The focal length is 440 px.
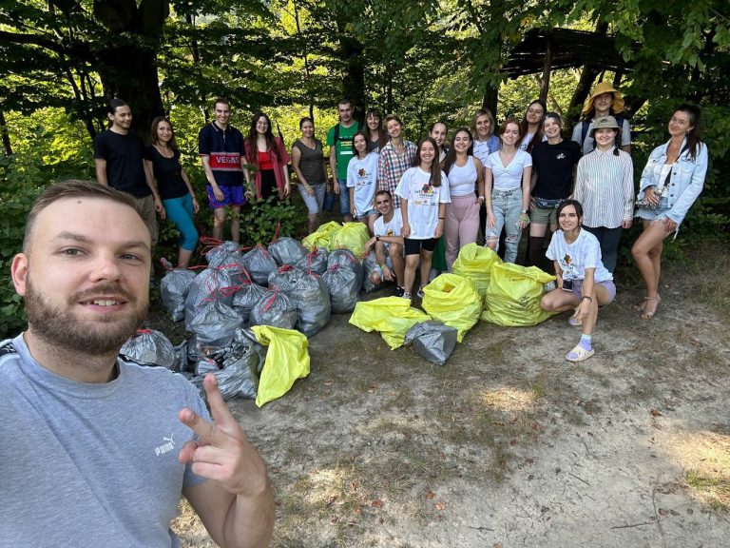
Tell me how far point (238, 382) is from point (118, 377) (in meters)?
2.44

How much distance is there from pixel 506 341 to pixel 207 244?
3.70m

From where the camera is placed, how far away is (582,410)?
10.3 ft

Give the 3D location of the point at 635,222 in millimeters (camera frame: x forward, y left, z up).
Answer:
(5082, -3145, 602)

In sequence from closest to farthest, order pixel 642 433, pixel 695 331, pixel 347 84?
pixel 642 433, pixel 695 331, pixel 347 84

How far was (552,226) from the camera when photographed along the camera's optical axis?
4781 mm

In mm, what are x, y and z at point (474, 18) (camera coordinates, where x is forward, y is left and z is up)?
(5633, -1415, 3289)

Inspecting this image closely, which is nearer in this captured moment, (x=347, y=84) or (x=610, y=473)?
(x=610, y=473)

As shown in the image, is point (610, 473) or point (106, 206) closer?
point (106, 206)

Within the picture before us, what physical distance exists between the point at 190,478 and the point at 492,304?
3.58 metres

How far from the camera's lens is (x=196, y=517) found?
2.44 m

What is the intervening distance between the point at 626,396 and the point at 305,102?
24.1 feet

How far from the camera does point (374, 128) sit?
5.72 meters

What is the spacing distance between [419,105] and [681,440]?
7967mm

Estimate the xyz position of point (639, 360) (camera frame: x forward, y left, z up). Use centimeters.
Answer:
(370, -232, -73)

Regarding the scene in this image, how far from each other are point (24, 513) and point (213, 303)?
3175mm

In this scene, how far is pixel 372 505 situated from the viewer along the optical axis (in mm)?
2480

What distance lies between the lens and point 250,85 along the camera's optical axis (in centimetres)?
805

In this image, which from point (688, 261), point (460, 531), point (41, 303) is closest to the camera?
point (41, 303)

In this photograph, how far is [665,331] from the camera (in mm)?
4121

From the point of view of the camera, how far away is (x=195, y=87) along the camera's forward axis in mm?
6902

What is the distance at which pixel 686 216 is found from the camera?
5.17 m

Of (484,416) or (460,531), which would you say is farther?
(484,416)
